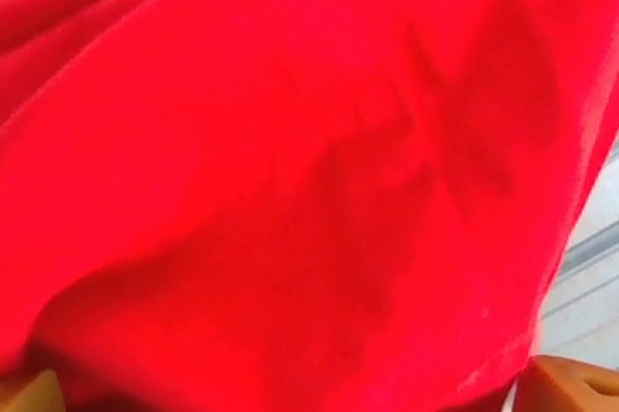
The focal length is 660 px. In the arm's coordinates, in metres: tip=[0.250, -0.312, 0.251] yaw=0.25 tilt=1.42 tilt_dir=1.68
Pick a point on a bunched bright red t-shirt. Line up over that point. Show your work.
Bunched bright red t-shirt: at (303, 140)
Spot straight below the gripper: (284, 391)
Offset right in the image: about -0.020 m, ignoring height (the point only appears right of the landing spot because of the viewpoint)
Offset up in the image: about 0.016 m
Image right, in the arm's axes = (cos(yaw), sin(yaw)) = (cos(0.25), sin(0.25)) = (0.969, 0.247)
Image up, in the arm's axes = (-sin(yaw), cos(yaw)) = (-0.247, 0.969)
Move = offset right * image right + offset up * image up = -0.020 * (0.969, 0.247) + 0.016 * (-0.247, 0.969) = (-0.023, 0.011) m
Goal = tip + move = (0.250, -0.312) + (-0.023, 0.011) = (0.227, -0.301) m
Length of the move = sqrt((-0.023)^2 + 0.011^2) = 0.025 m
Lined up to begin with (within 0.02 m)? 0.025 >= 0.02, so no
